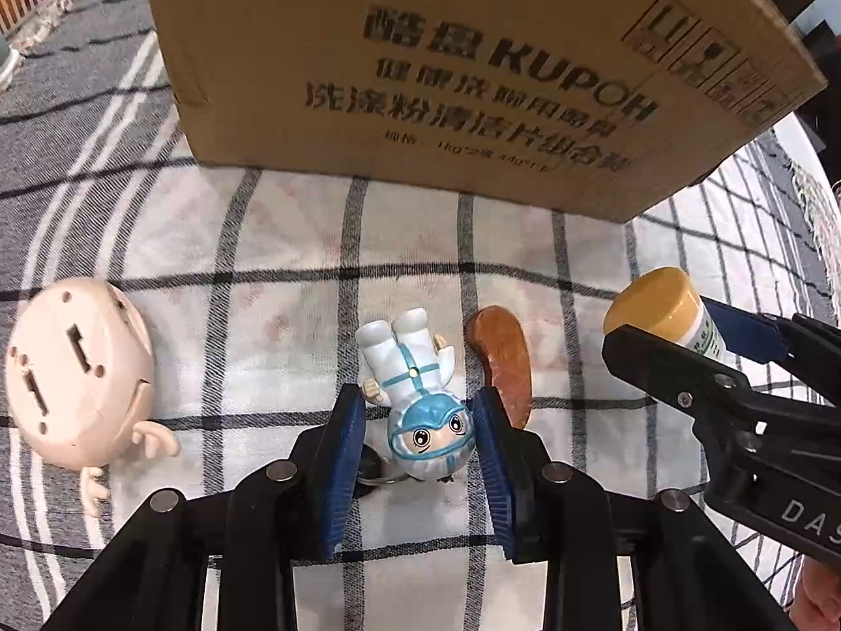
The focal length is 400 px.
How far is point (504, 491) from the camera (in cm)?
7.3
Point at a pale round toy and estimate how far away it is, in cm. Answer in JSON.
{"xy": [77, 370], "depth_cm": 9.4}
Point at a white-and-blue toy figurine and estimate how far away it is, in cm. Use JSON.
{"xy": [410, 364], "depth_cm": 11.3}
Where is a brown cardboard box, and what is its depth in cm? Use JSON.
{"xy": [497, 25], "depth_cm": 9.1}
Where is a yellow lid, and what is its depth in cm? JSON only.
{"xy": [660, 302], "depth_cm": 12.4}
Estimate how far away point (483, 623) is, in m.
0.133
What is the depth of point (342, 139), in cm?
14.6
